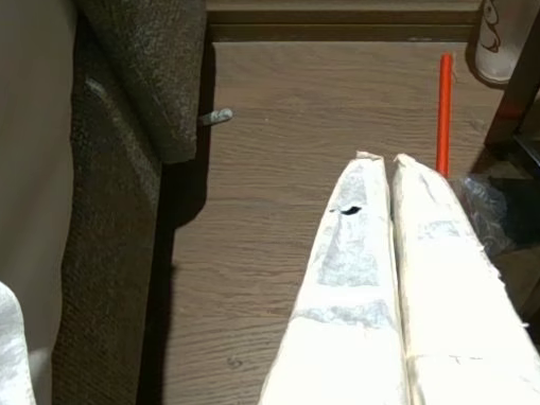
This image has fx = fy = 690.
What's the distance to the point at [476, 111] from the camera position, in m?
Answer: I'd estimate 0.855 m.
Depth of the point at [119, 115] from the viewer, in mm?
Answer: About 636 mm from the camera.
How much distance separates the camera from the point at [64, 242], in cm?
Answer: It's 48.9 cm away.
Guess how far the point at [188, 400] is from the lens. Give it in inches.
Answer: Maybe 28.5 in.
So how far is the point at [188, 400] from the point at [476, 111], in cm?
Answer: I'd say 49.0 cm.
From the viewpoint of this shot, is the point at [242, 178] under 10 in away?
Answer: no
